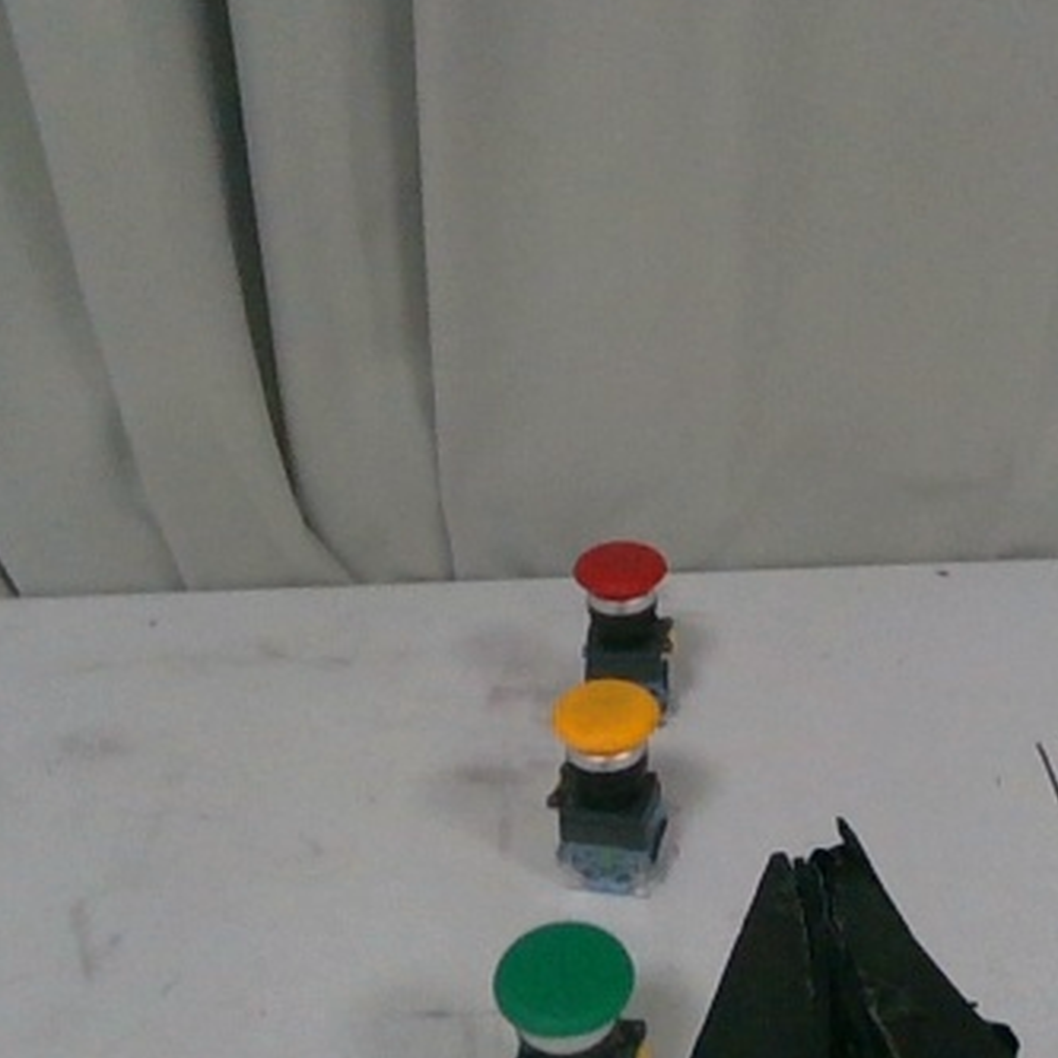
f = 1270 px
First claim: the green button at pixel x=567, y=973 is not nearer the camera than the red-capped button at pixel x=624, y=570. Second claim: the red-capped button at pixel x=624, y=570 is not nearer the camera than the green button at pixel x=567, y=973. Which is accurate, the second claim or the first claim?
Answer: the second claim
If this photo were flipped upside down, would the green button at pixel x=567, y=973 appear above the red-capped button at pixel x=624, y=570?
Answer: yes
